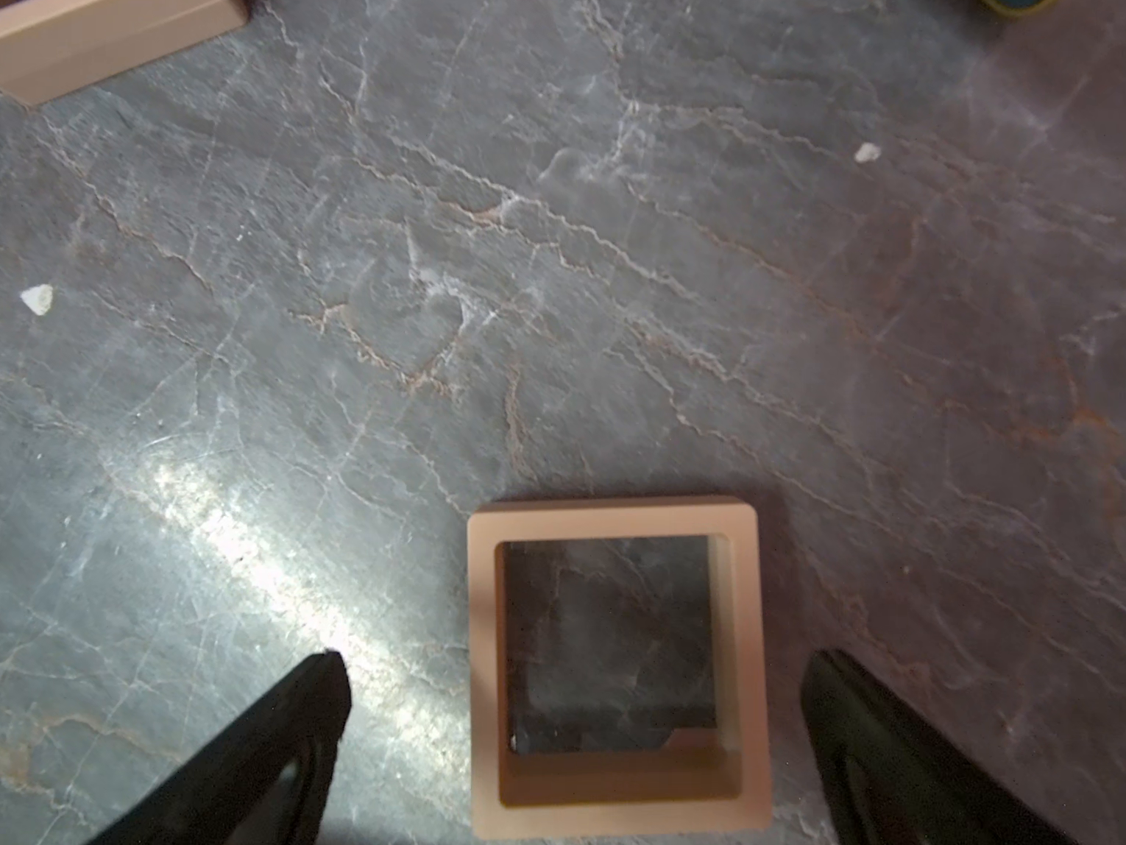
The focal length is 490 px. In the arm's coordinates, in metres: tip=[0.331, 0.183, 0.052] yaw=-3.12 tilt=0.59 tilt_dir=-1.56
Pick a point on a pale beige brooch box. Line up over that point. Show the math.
Pale beige brooch box: pixel (615, 667)
Where the gripper would land: (569, 619)
Offset right in the image ≈ 0.013 m
Offset up in the image ≈ -0.011 m
Image right, in the arm's axes = (cos(yaw), sin(yaw)) = (cos(-3.12), sin(-3.12)) = (-1.000, -0.022)
Image up, in the arm's axes = (-sin(yaw), cos(yaw)) = (0.022, -1.000)
Move = offset right * image right + offset up * image up = 0.013 * (-1.000, -0.022) + (-0.011) * (0.022, -1.000) = (-0.013, 0.011) m
Goal = tip + move = (0.331, 0.183) + (-0.013, 0.011) = (0.318, 0.194) m
Distance to move = sqrt((-0.013)^2 + 0.011^2) = 0.017 m
Lined up before the move (within 0.02 m)? 0.017 < 0.02, so yes
